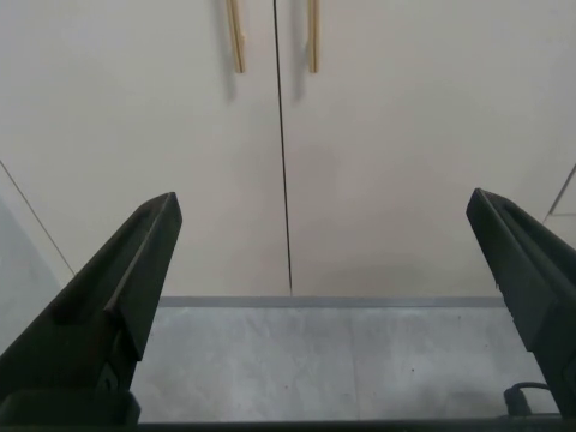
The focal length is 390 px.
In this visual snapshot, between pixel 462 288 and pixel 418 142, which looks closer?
pixel 418 142

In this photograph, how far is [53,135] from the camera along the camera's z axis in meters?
0.486

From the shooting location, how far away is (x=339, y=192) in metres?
0.528

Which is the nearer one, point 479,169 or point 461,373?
point 479,169

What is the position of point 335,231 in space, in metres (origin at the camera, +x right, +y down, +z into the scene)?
(0.071, 0.022, 0.575)

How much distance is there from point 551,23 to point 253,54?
0.301 m

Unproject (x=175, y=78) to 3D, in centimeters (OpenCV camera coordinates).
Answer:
(-12.2, -15.0, 43.3)

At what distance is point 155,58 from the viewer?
419 millimetres

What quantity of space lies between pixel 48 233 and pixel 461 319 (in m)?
0.771

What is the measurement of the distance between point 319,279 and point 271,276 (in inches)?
3.10

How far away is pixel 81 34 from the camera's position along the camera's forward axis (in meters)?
0.406

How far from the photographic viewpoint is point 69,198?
0.551 meters

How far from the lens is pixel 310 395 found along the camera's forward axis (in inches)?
27.57

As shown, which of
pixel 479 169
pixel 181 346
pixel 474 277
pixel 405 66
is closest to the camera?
pixel 405 66

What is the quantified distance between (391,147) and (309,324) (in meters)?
0.447

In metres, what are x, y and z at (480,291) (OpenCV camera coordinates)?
(0.330, 0.128, 0.658)

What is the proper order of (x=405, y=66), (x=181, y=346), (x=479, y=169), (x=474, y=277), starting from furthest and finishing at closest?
(x=181, y=346)
(x=474, y=277)
(x=479, y=169)
(x=405, y=66)

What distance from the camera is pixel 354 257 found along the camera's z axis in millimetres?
611

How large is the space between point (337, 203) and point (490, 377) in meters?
0.475

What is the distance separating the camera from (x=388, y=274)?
635 millimetres

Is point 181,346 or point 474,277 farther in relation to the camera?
point 181,346

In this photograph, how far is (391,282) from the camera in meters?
0.649

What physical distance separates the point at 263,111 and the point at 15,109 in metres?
0.293
